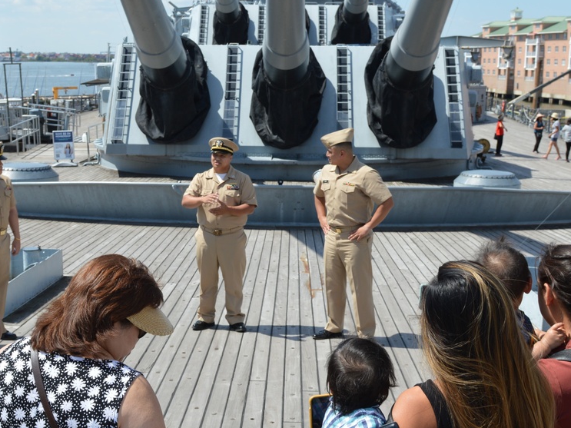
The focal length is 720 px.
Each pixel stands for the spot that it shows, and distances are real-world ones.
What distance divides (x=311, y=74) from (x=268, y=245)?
268 centimetres

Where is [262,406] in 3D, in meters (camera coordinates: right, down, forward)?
(-0.12, 1.01, 3.70)

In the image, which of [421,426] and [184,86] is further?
[184,86]

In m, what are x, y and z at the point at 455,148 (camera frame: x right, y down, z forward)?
(2.18, -0.84, 9.30)

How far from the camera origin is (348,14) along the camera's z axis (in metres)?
12.5

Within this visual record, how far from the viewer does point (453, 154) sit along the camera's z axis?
9236 millimetres

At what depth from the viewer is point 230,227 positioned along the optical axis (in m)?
4.78

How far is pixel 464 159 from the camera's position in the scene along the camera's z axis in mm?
9373

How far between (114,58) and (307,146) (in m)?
3.21

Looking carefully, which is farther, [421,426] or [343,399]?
[343,399]

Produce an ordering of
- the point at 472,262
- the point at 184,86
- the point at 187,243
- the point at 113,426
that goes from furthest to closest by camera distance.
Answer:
1. the point at 184,86
2. the point at 187,243
3. the point at 472,262
4. the point at 113,426

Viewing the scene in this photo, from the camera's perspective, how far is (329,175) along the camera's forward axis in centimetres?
466

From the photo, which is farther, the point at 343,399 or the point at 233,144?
the point at 233,144

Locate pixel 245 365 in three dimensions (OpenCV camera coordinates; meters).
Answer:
(-0.24, 0.91, 4.28)

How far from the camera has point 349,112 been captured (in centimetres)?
947

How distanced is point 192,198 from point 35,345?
10.5ft

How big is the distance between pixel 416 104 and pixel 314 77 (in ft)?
4.29

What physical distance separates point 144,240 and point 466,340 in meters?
6.15

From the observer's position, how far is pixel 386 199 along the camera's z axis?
177 inches

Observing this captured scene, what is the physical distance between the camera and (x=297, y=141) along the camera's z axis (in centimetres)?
900

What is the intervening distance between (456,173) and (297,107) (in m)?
2.47

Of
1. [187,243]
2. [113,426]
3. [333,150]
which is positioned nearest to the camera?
[113,426]

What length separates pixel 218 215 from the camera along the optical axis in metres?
4.74
